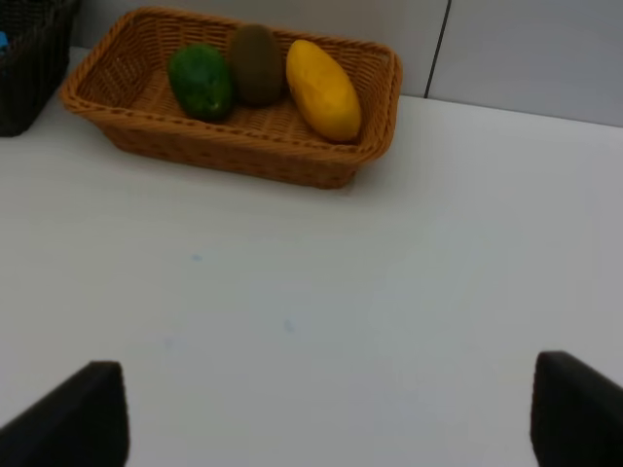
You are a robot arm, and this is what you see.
the dark basket @ (x=30, y=57) camera depth: 544 millimetres
greater camera distance (the surface at (x=512, y=156), the surface at (x=495, y=410)): the surface at (x=512, y=156)
the orange basket @ (x=243, y=161) depth: 546 millimetres
